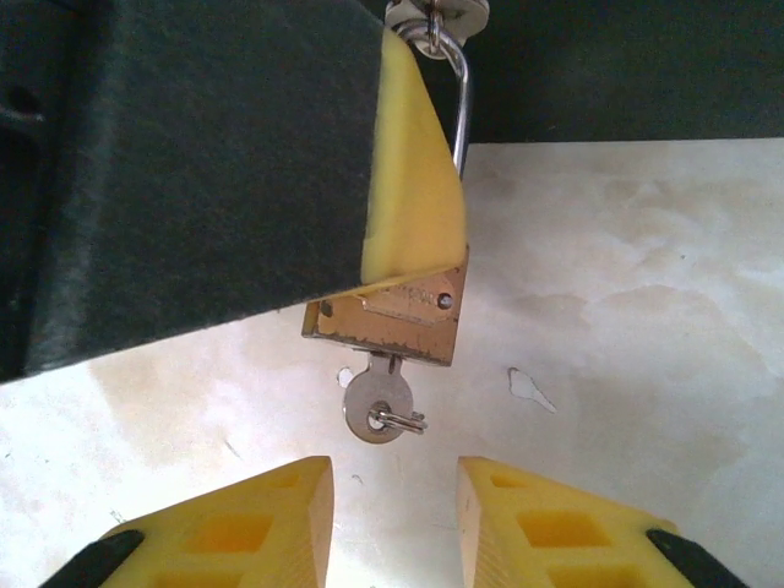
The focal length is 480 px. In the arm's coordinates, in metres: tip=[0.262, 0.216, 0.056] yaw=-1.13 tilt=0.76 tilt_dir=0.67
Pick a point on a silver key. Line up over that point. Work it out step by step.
Silver key: pixel (376, 404)
Where the gripper would land: (429, 468)
Offset right in the picture ~ -0.004 m
Offset up in the picture ~ 0.014 m
Picture right, in the arm's axes = (cos(yaw), sin(yaw)) = (cos(-1.13), sin(-1.13)) = (0.427, -0.904)
Picture up, in the arm's axes = (-sin(yaw), cos(yaw)) = (0.904, 0.427)
Move = offset right * picture right + offset up * picture up = -0.004 * (0.427, -0.904) + 0.014 * (0.904, 0.427) = (0.011, 0.010) m
New position = tip + move = (0.262, 0.216) + (0.011, 0.010) = (0.273, 0.226) m
Length of the move = sqrt(0.011**2 + 0.010**2) = 0.015 m
Lined up to begin with (within 0.02 m)? 0.015 < 0.02, so yes
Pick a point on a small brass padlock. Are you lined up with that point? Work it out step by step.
Small brass padlock: pixel (385, 321)
Where the gripper would land: (429, 468)
Offset right in the picture ~ 0.000 m
Offset up in the picture ~ 0.029 m
Picture right, in the arm's axes = (cos(yaw), sin(yaw)) = (cos(-1.13), sin(-1.13)) = (0.427, -0.904)
Picture up, in the arm's axes = (-sin(yaw), cos(yaw)) = (0.904, 0.427)
Move = offset right * picture right + offset up * picture up = 0.000 * (0.427, -0.904) + 0.029 * (0.904, 0.427) = (0.026, 0.012) m
New position = tip + move = (0.262, 0.216) + (0.026, 0.012) = (0.288, 0.228) m
Length of the move = sqrt(0.026**2 + 0.012**2) = 0.029 m
Lined up (within 0.02 m)? 0.029 >= 0.02, so no
